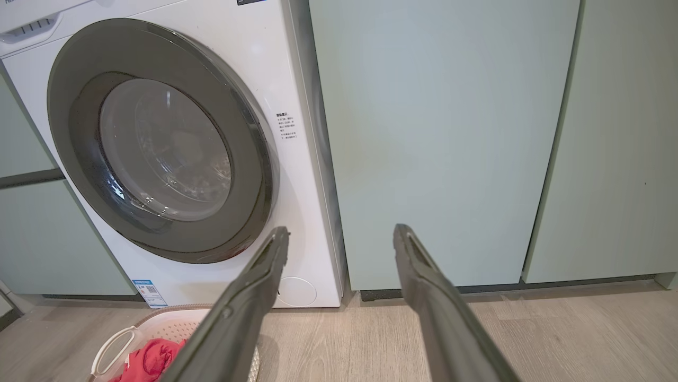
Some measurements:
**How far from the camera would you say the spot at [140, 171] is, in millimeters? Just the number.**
576

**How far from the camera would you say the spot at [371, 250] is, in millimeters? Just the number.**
599

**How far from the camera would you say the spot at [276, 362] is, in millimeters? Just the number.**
600

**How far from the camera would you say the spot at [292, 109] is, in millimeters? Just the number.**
459

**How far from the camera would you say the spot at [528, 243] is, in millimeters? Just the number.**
568

